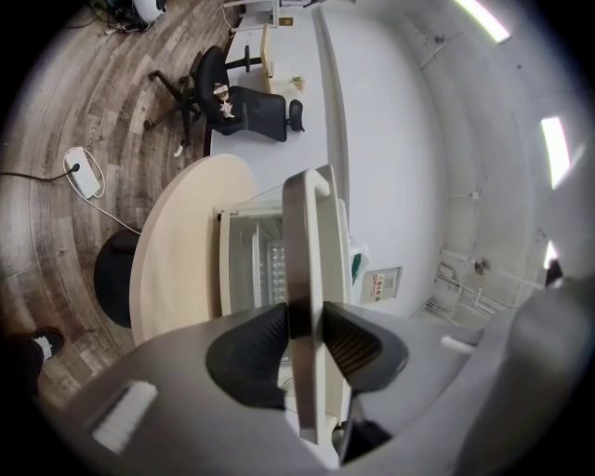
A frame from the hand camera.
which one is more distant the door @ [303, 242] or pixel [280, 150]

pixel [280, 150]

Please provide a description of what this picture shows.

A wide-angle view shows a gripper with black fingers at the open door of a pale box-like appliance on a light wooden table, in a room with white walls, a wood-look floor and a black office chair.

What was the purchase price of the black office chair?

The photo cannot show that.

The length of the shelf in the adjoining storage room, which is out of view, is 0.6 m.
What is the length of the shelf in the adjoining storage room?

0.6 m

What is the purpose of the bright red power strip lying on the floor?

The power strip on the floor is white, not red, and it provides sockets for plugging in electrical devices.

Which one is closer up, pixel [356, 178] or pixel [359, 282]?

pixel [356, 178]

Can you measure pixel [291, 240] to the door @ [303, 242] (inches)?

0.4 inches

